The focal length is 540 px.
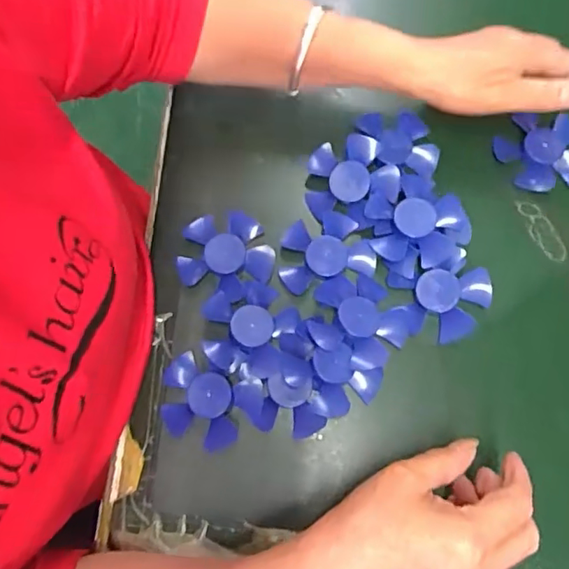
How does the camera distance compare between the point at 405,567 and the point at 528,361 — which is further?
the point at 528,361

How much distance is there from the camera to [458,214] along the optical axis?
40.5 centimetres

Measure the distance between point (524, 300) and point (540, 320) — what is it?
18 mm

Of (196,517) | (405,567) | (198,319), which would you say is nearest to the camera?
(405,567)

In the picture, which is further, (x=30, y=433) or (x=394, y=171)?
(x=394, y=171)

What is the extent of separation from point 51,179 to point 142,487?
0.219 m

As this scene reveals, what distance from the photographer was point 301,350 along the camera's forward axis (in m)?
0.382

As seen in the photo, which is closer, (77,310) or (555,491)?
(77,310)

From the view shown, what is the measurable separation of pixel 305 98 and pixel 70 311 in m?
0.282

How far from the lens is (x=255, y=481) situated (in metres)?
0.369

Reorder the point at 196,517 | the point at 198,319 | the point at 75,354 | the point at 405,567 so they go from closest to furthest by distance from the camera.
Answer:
1. the point at 405,567
2. the point at 75,354
3. the point at 196,517
4. the point at 198,319

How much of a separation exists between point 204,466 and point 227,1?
12.60 inches

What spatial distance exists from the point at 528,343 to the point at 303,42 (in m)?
0.271

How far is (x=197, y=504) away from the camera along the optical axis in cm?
36.8

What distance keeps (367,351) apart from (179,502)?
16.5 centimetres

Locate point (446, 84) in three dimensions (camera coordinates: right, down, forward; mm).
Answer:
(112, -139, 374)

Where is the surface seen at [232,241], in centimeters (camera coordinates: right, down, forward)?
(-4.0, -3.3, 41.1)

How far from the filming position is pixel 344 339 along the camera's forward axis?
379mm

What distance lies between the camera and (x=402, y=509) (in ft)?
0.926

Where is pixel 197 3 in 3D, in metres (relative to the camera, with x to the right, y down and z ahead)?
(-0.059, -0.189, 0.364)

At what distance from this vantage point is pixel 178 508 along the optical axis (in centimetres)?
36.8

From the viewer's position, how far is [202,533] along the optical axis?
0.364 metres

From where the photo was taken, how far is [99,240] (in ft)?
1.001
